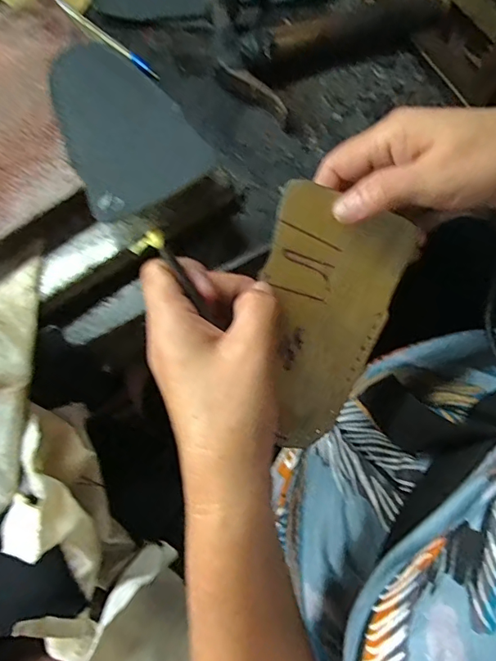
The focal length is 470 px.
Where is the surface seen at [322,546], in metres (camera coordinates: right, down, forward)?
(0.051, 0.148, 0.321)

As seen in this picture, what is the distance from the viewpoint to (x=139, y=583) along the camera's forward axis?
1.186 ft

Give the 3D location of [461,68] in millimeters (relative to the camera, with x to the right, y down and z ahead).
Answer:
(457, -562, 1008)

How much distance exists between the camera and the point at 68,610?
357 mm

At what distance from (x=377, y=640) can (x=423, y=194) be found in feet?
0.68

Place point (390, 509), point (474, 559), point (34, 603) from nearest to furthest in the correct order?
point (474, 559), point (390, 509), point (34, 603)

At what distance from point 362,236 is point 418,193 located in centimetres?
3.9

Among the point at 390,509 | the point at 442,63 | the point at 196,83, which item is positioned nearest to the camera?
the point at 390,509

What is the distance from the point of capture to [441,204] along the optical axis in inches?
9.39

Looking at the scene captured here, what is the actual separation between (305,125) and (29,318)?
244 millimetres

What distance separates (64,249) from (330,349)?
0.19m

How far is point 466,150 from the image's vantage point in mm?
227

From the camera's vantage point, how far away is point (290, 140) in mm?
356

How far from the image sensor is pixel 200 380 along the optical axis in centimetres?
21.6

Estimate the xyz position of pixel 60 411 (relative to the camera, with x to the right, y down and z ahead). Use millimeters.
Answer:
(-134, 58, 338)

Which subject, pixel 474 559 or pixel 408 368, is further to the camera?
pixel 408 368

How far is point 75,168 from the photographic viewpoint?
308 mm

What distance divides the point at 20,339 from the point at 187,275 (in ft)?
0.42

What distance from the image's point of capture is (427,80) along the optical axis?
365 millimetres

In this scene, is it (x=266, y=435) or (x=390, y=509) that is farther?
(x=390, y=509)

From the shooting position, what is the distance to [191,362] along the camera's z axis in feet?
0.72

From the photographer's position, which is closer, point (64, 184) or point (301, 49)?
point (64, 184)

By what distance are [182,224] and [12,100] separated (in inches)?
5.94
